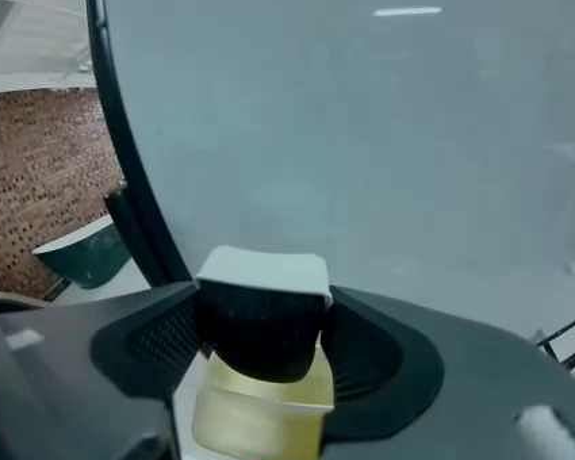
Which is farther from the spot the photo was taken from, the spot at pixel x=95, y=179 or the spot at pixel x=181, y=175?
the spot at pixel x=95, y=179
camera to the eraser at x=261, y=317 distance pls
around 84 mm
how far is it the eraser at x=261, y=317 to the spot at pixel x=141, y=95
around 121 mm
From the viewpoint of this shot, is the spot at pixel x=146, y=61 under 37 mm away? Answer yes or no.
no
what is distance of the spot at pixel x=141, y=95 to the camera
around 73 mm
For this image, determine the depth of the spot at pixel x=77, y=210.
around 1823 mm
